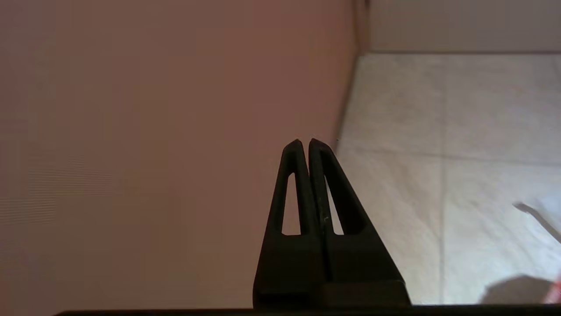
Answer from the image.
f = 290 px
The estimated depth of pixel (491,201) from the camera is 70.5 cm.
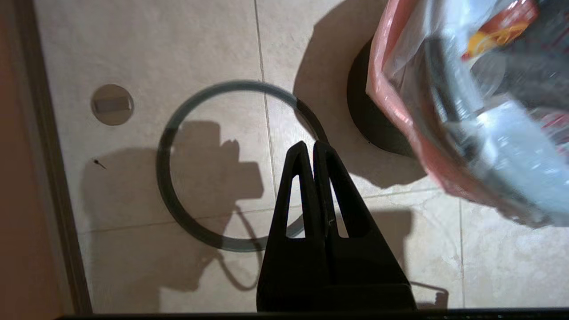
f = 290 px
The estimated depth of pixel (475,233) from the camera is 48.4 cm.
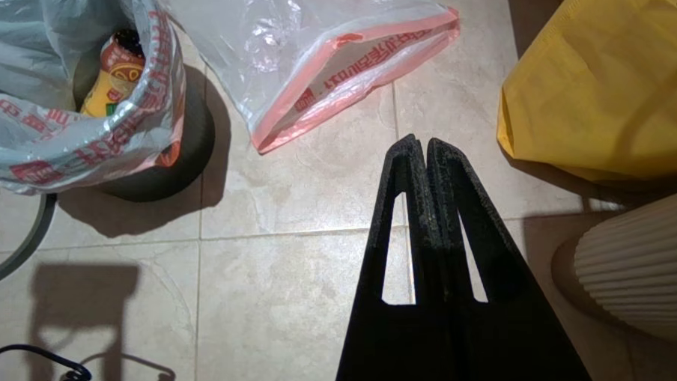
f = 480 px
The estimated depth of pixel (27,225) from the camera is 75.9 cm.
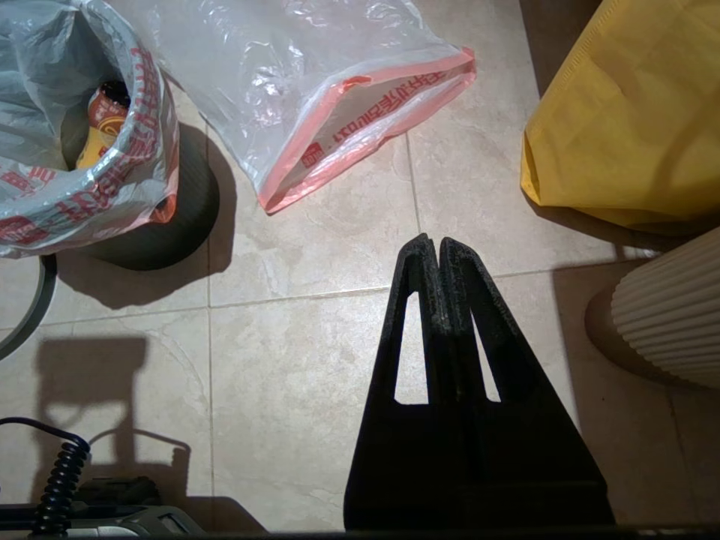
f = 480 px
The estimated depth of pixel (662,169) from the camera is 48.7 cm.
